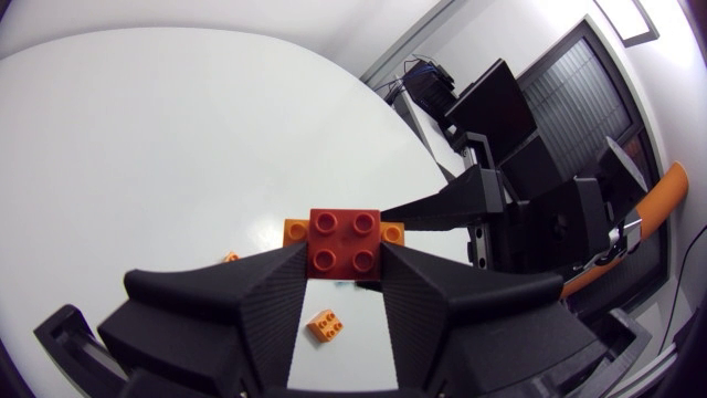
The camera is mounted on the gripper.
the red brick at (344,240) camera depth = 10.8 centimetres
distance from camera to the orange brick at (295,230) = 11.9 centimetres
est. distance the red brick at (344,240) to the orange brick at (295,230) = 2.6 centimetres
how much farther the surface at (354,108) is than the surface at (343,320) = 41.0 centimetres
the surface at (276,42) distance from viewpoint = 66.4 centimetres
